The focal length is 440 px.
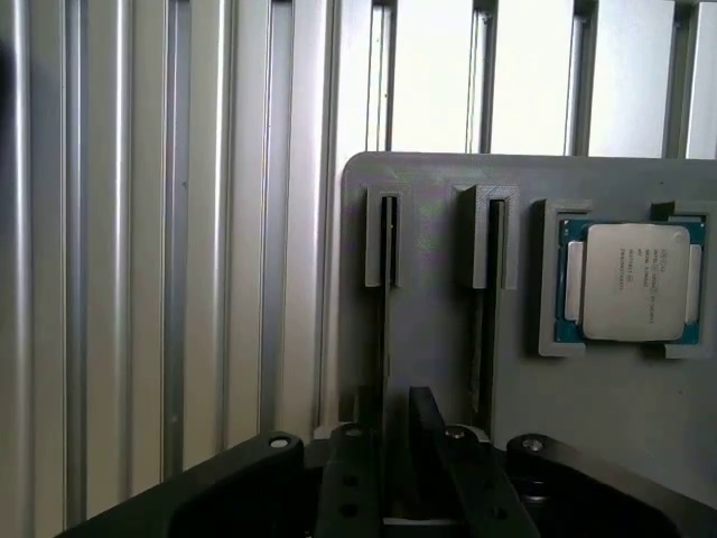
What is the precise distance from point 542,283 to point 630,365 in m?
0.053

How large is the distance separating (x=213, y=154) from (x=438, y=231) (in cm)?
9.5

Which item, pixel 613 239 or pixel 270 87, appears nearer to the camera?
pixel 613 239

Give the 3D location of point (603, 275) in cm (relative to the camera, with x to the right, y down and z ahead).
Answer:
(8.8, 0.0, 15.7)

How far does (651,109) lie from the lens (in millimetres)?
176

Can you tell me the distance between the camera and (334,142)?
0.177m

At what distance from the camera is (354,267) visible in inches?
6.88

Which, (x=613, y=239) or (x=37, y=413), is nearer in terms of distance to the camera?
(x=613, y=239)

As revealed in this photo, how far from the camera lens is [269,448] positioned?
97 mm

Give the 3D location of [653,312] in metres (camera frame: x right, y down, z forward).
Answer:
(0.107, 0.014, 0.158)

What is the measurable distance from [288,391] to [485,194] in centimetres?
10.9

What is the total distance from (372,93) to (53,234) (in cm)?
14.2

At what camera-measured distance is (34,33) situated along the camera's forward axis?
0.573ft

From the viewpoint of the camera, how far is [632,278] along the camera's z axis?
0.515 ft

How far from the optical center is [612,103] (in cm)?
17.6

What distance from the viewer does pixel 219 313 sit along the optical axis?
7.11 inches

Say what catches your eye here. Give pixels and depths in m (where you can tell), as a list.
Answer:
- ram (389, 303)
- processor chip (633, 281): 0.157 m
- grey holder (437, 178): 0.170 m
